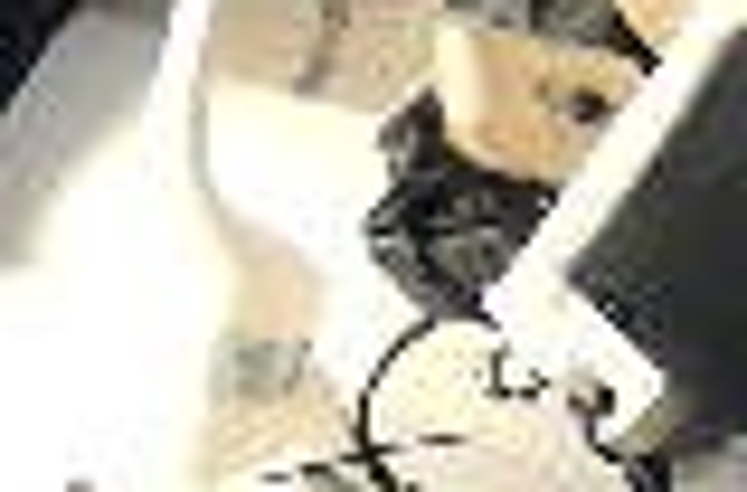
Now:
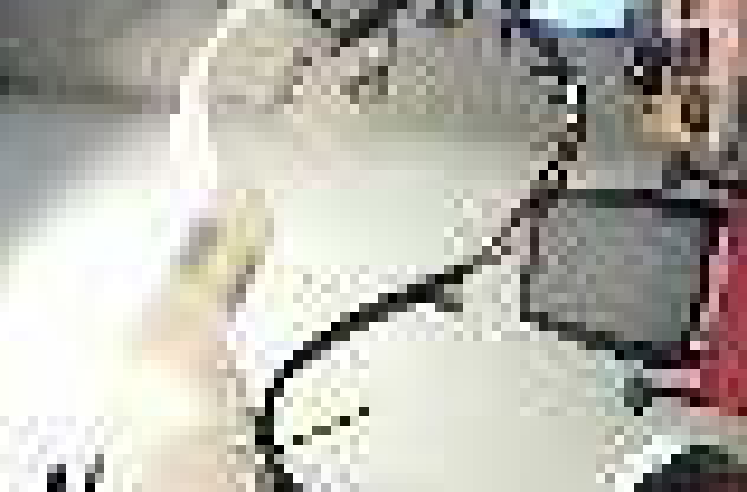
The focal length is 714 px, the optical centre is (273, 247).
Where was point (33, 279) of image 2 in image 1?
[109, 191]
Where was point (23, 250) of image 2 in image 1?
[100, 162]
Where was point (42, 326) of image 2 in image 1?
[116, 238]
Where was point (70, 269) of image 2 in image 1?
[147, 184]
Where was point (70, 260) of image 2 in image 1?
[148, 175]
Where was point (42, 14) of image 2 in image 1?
out of view
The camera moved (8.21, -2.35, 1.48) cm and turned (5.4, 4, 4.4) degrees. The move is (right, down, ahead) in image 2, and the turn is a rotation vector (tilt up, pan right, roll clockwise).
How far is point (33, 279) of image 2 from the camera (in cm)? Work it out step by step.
Match in image 1: (109, 191)
Lens distortion: too large to triangulate
Estimated depth ≈ 240.1 cm
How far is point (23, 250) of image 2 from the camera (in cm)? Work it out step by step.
Match in image 1: (100, 162)
Lens distortion: too large to triangulate
Estimated depth ≈ 247.1 cm
